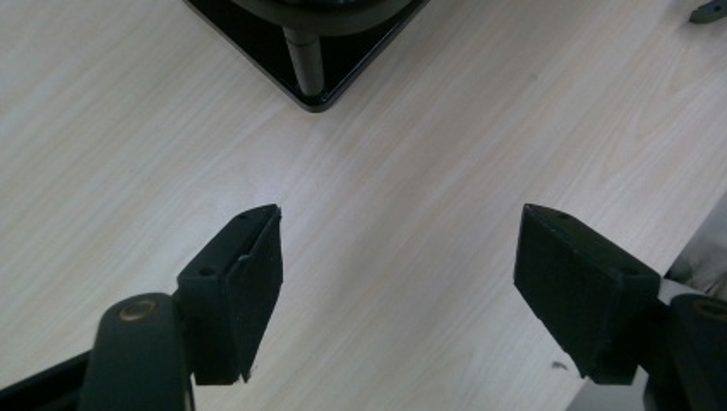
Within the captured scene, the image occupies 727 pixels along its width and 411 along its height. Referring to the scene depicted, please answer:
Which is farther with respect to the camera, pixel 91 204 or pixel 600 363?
pixel 91 204

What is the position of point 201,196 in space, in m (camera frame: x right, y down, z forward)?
(-0.100, -0.006, 0.227)

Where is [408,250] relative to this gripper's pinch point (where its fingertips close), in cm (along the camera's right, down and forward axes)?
(1.9, 2.1, 12.2)

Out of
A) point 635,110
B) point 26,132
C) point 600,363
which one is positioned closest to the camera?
point 600,363

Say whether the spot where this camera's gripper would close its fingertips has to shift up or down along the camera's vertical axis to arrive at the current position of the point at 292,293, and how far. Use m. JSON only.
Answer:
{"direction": "down", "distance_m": 0.047}

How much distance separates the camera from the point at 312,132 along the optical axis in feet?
0.769

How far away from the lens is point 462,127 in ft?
0.795

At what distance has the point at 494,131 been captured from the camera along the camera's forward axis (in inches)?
9.60

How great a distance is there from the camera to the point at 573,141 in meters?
0.247

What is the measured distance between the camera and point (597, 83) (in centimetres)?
25.1

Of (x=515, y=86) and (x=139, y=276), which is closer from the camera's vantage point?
(x=139, y=276)

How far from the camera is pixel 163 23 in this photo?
0.754 feet

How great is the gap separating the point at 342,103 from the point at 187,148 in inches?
3.91

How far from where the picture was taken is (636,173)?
249 mm

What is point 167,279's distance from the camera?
222 millimetres

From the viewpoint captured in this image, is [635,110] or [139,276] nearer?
[139,276]

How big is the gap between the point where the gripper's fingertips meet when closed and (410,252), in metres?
0.126

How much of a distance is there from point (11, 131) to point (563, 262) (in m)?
0.294

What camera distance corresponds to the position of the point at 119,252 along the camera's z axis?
0.221 m

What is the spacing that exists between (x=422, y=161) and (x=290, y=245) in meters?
0.099

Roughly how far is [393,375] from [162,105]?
0.723 feet

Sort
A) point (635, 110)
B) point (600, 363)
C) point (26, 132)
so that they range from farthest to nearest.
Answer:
point (635, 110) → point (26, 132) → point (600, 363)

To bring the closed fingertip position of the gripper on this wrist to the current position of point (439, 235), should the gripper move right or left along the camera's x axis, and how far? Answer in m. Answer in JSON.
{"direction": "right", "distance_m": 0.039}

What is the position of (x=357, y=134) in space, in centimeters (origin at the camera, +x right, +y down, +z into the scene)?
(-0.4, -4.5, 23.7)

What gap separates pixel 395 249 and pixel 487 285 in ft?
0.211

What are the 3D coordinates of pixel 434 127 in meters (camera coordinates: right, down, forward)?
(0.046, -0.051, 0.241)

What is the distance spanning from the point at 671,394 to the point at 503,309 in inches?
7.30
